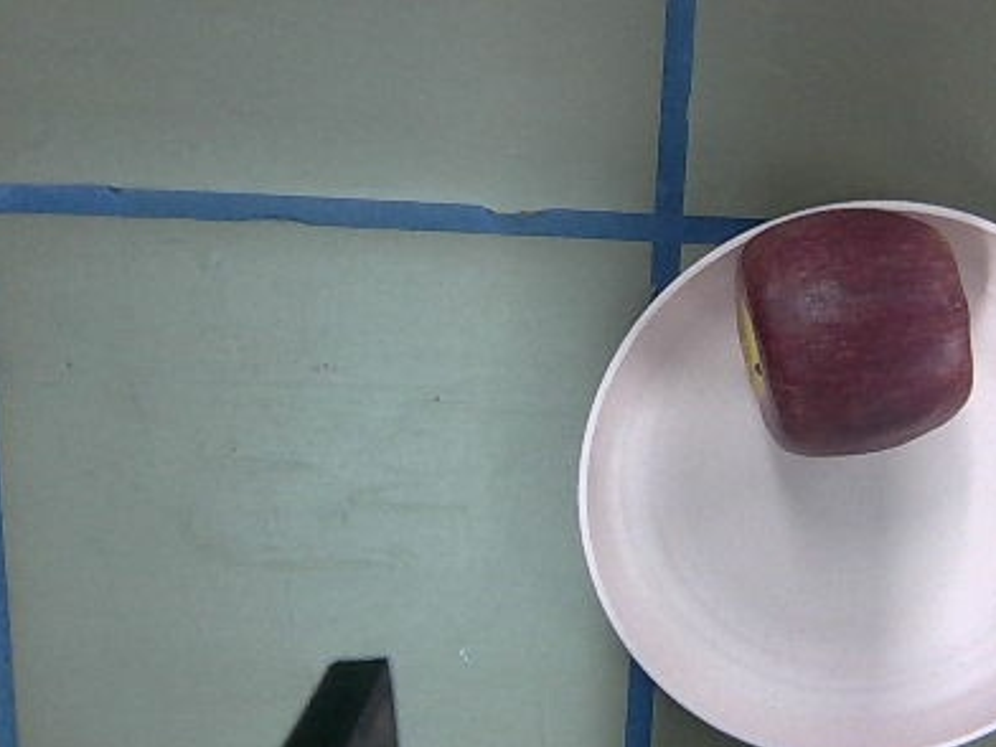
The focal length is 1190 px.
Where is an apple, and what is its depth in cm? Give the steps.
Pixel: (854, 308)
Edges: (831, 210), (879, 447)
Size in the image = √((879 − 831)² + (447 − 210)²) = 242 px
Real size ≈ 7.3 cm
Depth = focal length × real size ÷ size in the image = 1190 × 7.3 ÷ 242 = 35.9 cm
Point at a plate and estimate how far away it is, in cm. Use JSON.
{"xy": [849, 608], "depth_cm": 43.9}
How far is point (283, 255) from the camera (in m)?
0.412
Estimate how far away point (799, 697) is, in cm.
43.9
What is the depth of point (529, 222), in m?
0.411
